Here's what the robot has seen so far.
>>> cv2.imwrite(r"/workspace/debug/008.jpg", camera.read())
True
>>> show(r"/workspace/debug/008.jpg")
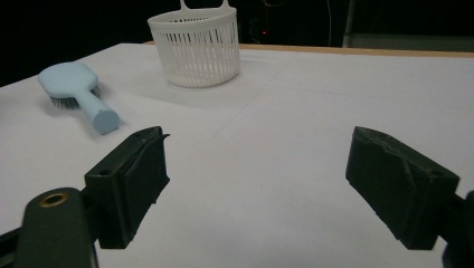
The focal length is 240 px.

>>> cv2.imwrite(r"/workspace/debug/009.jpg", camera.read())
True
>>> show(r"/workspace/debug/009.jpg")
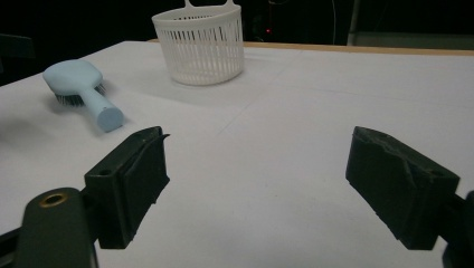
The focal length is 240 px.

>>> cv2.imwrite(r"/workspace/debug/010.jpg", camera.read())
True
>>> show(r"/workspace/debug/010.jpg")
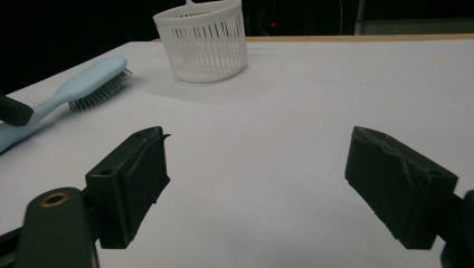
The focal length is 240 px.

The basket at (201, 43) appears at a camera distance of 12.6 inches.
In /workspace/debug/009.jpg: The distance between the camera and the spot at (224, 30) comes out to 12.5 inches.
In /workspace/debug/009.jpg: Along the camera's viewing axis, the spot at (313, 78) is 13.3 inches out.
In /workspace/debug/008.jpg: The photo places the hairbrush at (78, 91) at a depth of 13.0 inches.
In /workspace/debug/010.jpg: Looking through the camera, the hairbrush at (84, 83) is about 13.7 inches away.
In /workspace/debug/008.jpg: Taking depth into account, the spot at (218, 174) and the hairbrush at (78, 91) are 9.9 inches apart.
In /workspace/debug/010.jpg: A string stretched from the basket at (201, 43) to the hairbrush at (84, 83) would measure 7.2 inches.
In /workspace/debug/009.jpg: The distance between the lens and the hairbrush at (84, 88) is 13.0 inches.
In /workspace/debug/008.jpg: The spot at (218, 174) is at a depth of 8.3 inches.
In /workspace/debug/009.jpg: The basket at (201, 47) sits 12.7 inches from the camera.
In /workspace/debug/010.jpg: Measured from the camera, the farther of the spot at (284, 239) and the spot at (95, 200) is the spot at (284, 239).
